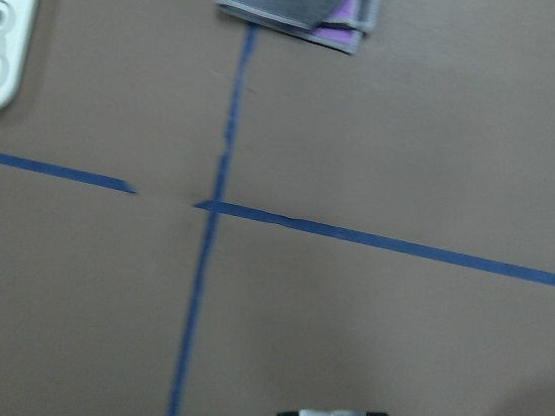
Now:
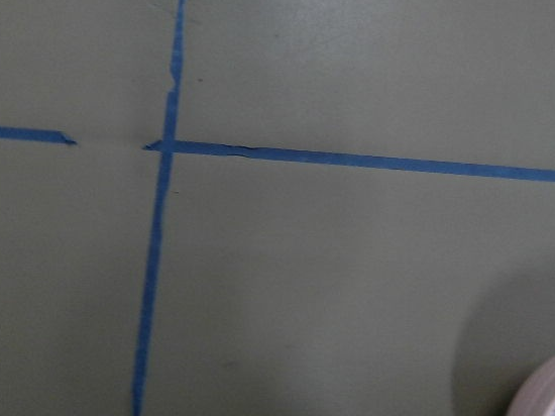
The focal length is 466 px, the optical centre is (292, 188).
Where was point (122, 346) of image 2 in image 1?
[156, 381]
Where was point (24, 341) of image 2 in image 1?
[76, 362]
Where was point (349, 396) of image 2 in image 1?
out of view
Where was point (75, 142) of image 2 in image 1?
[135, 192]
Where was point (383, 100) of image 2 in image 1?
[423, 185]
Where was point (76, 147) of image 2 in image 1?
[135, 197]
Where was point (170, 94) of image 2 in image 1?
[221, 158]
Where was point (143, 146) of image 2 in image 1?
[193, 204]
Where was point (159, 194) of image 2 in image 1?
[202, 249]
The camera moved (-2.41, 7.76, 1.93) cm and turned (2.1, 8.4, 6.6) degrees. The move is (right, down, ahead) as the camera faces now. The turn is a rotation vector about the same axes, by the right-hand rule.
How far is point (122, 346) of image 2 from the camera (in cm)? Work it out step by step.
Same point in image 1: (156, 381)
Lens distortion: small
With the camera's turn undone = (156, 381) rotated by (-2.1, -8.4, -6.6) degrees = (101, 432)
Disparity in y = 432 - 346 = 86 px
Pixels from centre = 432 - 188 = 244 px
Depth = (focal length * move down - pixels from centre * move ahead) / disparity = (466 * 7.76 - 244 * 1.93) / 86 = (3616.16 - 470.92) / 86 = 3145.24 / 86 = 36.6 cm
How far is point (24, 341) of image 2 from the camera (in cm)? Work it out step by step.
Same point in image 1: (76, 362)
Lens distortion: small
With the camera's turn undone = (76, 362) rotated by (-2.1, -8.4, -6.6) degrees = (7, 427)
Disparity in y = 427 - 341 = 86 px
Pixels from centre = 427 - 188 = 239 px
Depth = (focal length * move down - pixels from centre * move ahead) / disparity = (466 * 7.76 - 239 * 1.93) / 86 = (3616.16 - 461.27) / 86 = 3154.89 / 86 = 36.7 cm
